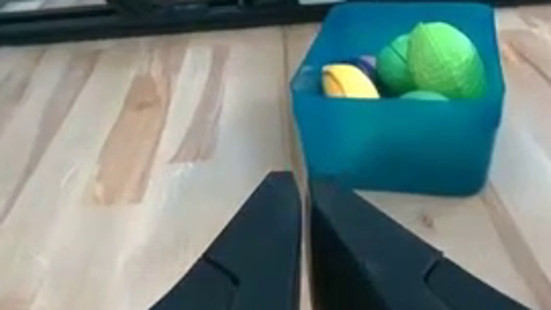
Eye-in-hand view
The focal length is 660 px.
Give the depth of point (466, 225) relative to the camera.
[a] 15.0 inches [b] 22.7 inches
a
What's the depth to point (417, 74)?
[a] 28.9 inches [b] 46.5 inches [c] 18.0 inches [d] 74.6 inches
c
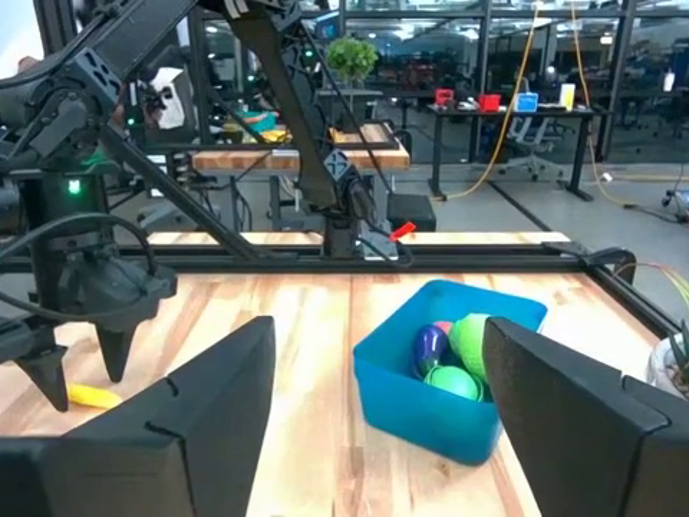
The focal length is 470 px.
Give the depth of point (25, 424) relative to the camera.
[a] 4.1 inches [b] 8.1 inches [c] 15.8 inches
c
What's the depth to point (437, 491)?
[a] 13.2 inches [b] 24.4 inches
a
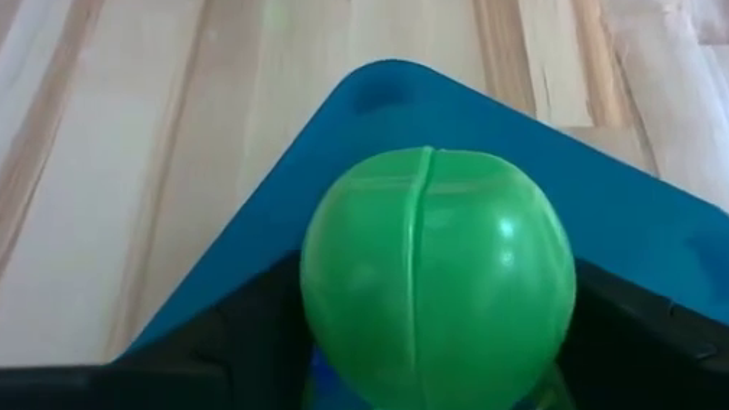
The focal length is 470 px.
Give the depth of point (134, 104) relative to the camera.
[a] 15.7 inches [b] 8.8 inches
b
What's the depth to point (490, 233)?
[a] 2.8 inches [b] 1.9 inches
a
